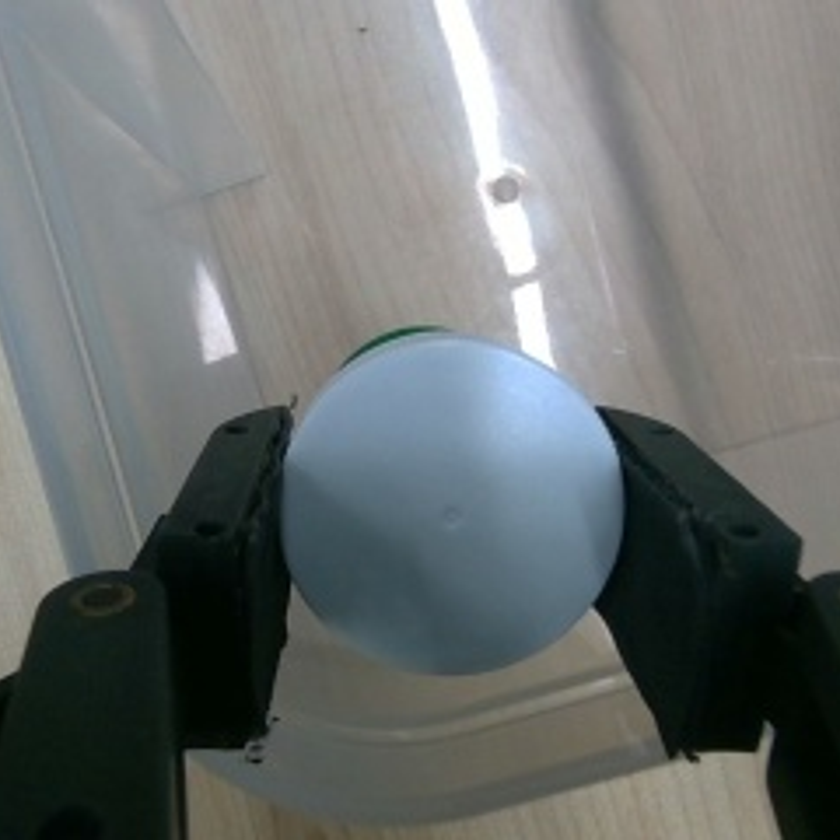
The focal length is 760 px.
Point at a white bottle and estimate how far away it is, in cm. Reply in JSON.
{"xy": [449, 505], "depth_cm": 8.6}
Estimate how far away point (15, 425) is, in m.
0.18
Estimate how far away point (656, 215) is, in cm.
17.6
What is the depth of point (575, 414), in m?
0.09
